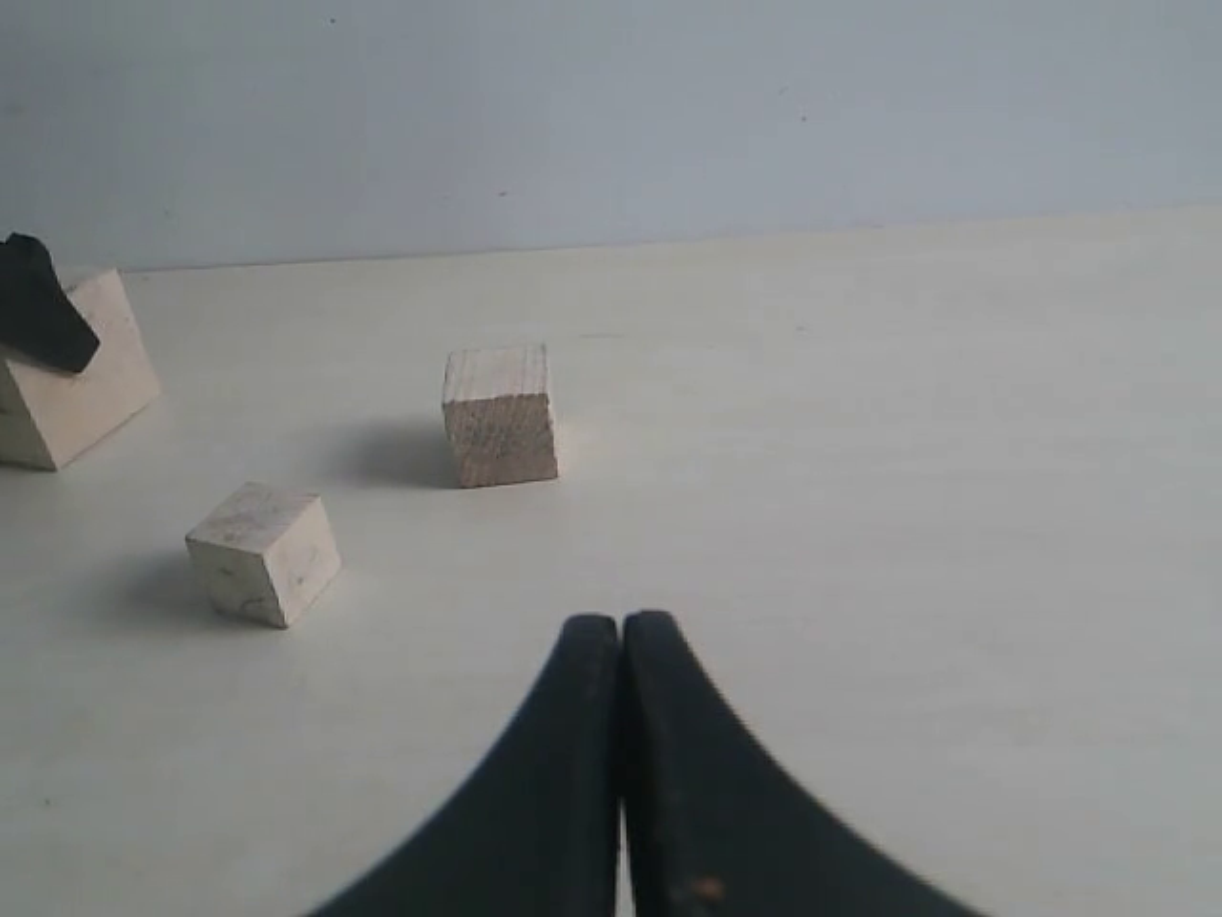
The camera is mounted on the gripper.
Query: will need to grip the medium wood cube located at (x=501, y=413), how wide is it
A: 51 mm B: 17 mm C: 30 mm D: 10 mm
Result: A
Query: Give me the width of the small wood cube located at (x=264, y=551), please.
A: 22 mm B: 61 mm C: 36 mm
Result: B
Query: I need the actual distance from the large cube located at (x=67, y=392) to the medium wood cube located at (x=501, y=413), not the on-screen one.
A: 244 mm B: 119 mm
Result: A
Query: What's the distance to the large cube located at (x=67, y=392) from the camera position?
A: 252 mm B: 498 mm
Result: B
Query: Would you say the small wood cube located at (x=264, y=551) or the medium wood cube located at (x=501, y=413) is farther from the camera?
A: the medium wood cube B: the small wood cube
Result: A
